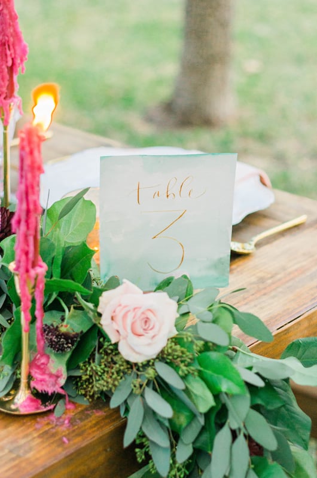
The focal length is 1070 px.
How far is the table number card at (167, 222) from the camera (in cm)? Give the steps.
Edge pixels: (99, 219), (232, 219)
Physical span ≈ 12.1 cm
Span in pixels = 232 − 99 = 133 px
Distance from the camera = focal length × physical span ÷ span in pixels = 1070 × 12.1 ÷ 133 = 97.3 cm
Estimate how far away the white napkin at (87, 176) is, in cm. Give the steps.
Edge pixels: (41, 177), (275, 198)
Physical span ≈ 28.9 cm
Span in pixels = √((275 − 41)² + (198 − 177)²) = 235 px
Distance from the camera = focal length × physical span ÷ span in pixels = 1070 × 28.9 ÷ 235 = 131.6 cm
